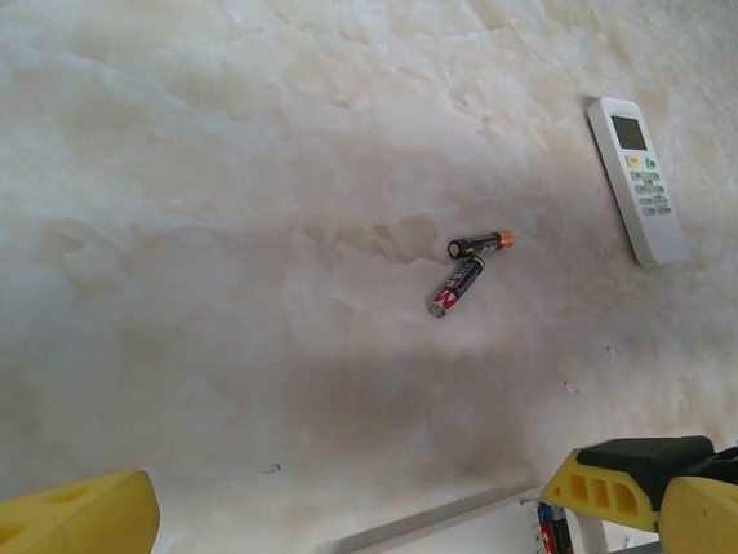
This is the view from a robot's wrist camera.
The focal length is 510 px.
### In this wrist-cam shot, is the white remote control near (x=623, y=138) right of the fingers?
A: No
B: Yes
B

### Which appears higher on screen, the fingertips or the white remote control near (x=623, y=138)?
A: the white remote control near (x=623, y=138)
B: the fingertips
A

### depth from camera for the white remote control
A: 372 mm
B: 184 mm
A

